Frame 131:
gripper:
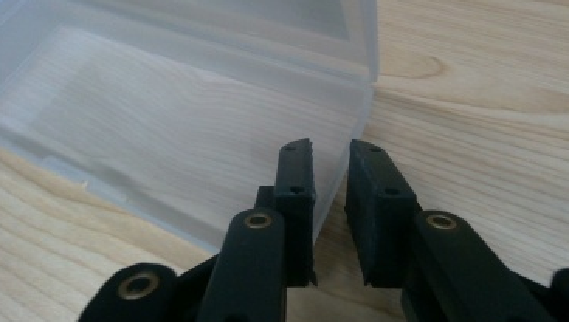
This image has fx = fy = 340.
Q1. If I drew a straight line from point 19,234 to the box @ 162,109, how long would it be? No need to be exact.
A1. 3 inches

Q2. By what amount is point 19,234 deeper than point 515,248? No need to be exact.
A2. 1 inch

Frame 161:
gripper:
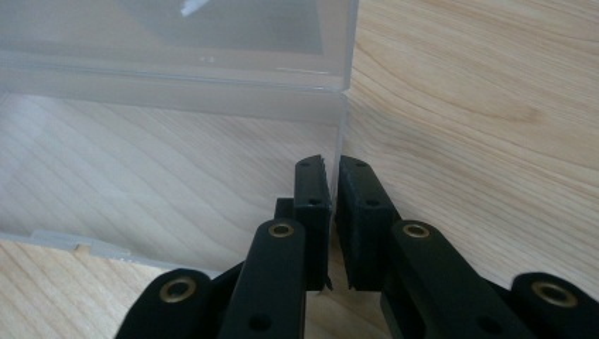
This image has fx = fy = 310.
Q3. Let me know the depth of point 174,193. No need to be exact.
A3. 5 inches

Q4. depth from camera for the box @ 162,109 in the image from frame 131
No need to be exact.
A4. 6 inches

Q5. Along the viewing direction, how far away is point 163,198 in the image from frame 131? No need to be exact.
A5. 5 inches

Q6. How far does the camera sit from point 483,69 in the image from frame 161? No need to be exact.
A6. 5 inches

